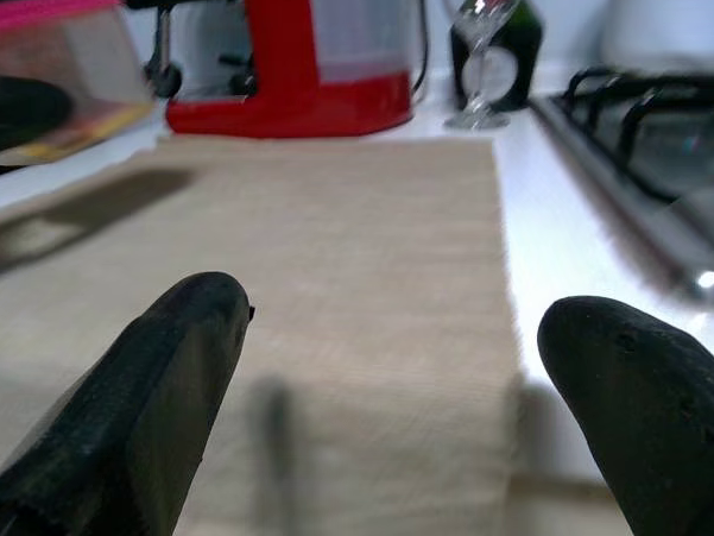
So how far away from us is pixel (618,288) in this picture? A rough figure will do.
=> 0.18 metres.
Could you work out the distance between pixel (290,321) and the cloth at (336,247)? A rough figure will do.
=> 0.06 metres.
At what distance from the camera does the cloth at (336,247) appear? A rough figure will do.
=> 0.22 metres.
